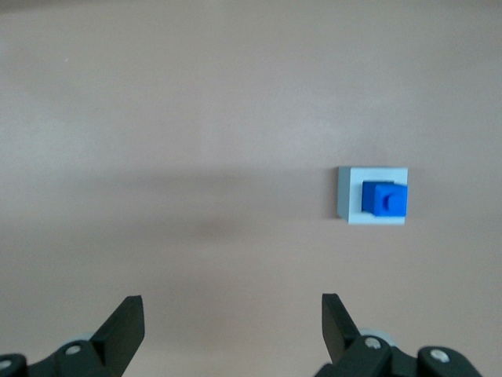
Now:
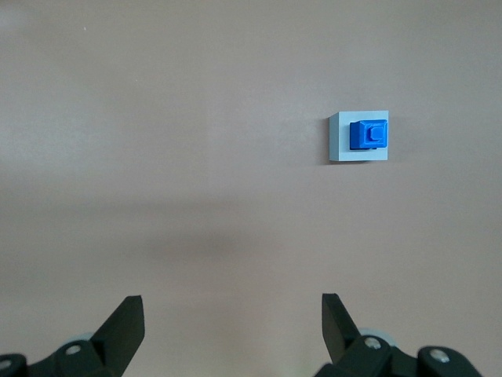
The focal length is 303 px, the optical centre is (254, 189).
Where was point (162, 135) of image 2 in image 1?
[150, 180]
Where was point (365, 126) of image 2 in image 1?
[382, 194]
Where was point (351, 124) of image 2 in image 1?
[365, 183]
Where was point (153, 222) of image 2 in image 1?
[137, 275]
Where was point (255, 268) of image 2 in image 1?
[249, 329]
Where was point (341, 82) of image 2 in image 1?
[353, 128]
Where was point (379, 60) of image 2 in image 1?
[397, 105]
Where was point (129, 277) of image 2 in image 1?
hidden
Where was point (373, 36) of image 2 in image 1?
[391, 78]
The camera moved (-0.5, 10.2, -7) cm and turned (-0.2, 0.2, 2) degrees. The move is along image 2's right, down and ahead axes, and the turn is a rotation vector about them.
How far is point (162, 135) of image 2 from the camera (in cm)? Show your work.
In image 1: (150, 180)
Lens distortion: small
With the camera's turn undone = (150, 180) rotated by (0.2, -0.2, -2) degrees = (149, 183)
Shift in y = 183 − 135 = 48 px
Pixels from centre = 183 − 189 = -6 px
Depth = (focal length × move down − pixels from centre × move ahead) ÷ shift = (303 × 10.2 − (-6) × (-7)) ÷ 48 = (3090.6 − 42) ÷ 48 = 3048.6 ÷ 48 = 63.5 cm
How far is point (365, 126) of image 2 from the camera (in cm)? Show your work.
In image 1: (382, 194)
Lens distortion: small
With the camera's turn undone = (382, 194) rotated by (0.2, -0.2, -2) degrees = (381, 188)
Shift in y = 188 − 126 = 62 px
Pixels from centre = 188 − 189 = -1 px
Depth = (focal length × move down − pixels from centre × move ahead) ÷ shift = (303 × 10.2 − (-1) × (-7)) ÷ 62 = (3090.6 − 7) ÷ 62 = 3083.6 ÷ 62 = 49.7 cm
